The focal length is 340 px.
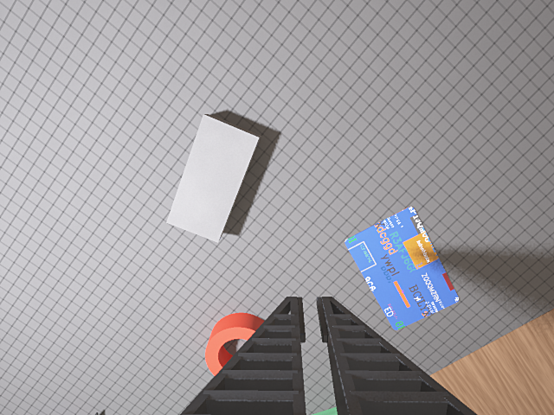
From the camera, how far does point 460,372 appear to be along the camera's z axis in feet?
0.90

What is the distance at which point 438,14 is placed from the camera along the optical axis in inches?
8.20

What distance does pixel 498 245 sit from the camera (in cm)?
24.6

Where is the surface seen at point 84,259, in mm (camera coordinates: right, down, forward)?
(-145, 39, 256)

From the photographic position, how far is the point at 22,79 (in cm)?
22.3

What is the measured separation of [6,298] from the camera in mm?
266

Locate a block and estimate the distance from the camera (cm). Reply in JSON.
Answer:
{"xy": [213, 177], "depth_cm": 21.8}

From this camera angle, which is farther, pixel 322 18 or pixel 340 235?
pixel 340 235

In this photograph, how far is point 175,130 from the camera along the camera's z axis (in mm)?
230

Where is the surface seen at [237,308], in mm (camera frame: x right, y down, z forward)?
(-30, 78, 264)

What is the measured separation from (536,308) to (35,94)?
0.39m

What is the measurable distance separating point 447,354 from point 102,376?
28.1 cm

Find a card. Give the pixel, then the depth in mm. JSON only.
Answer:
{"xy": [402, 269], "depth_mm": 251}

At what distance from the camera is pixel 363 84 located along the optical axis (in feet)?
0.72

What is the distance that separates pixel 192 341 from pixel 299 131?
0.18 meters

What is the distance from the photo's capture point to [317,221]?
0.24 meters

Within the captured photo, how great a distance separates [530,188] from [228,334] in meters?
0.23

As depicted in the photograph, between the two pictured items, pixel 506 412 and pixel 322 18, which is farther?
pixel 506 412

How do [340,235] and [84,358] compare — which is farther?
[84,358]
